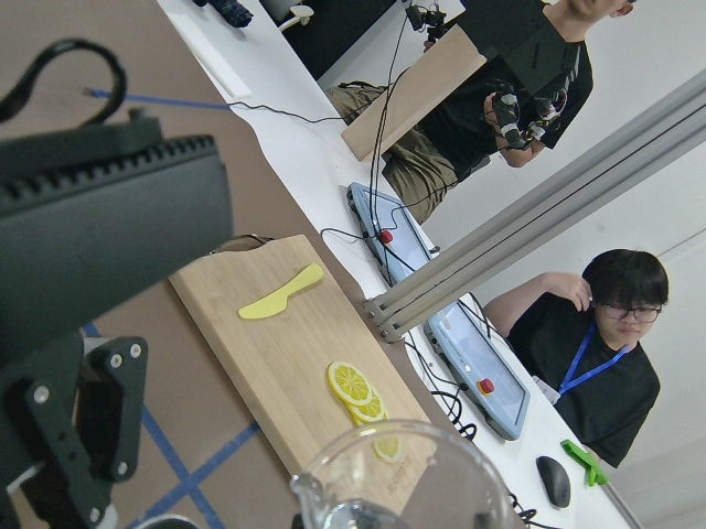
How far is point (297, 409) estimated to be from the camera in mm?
499

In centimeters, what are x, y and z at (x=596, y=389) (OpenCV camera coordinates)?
(69.5, 36.5, 146.5)

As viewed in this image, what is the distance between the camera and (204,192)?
13.2cm

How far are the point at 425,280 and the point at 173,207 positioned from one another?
1.868ft

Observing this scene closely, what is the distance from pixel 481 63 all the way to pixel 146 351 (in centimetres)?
120.3

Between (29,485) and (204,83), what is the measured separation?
68.6 centimetres

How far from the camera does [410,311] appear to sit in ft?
2.265

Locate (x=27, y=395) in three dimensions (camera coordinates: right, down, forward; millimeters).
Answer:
(-108, 44, 167)

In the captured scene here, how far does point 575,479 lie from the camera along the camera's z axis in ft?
3.919

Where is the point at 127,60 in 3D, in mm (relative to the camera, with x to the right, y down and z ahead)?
(-293, -262, 658)

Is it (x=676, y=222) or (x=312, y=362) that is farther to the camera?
(x=676, y=222)

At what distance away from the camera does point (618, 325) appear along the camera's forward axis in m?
1.398

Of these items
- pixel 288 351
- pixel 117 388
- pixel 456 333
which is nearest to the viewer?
pixel 117 388

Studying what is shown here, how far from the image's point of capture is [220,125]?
728 millimetres

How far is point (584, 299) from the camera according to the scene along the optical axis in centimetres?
143.9

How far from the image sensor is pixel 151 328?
45.0cm

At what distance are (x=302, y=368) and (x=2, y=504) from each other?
0.381 meters

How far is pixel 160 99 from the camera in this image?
0.662 metres

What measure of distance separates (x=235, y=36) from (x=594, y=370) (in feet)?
4.338

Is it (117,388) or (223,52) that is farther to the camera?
(223,52)

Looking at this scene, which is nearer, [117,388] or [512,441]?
[117,388]

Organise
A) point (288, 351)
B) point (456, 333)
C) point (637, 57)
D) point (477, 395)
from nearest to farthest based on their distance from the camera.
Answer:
point (288, 351)
point (477, 395)
point (456, 333)
point (637, 57)

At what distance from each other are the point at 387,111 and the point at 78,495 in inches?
48.41
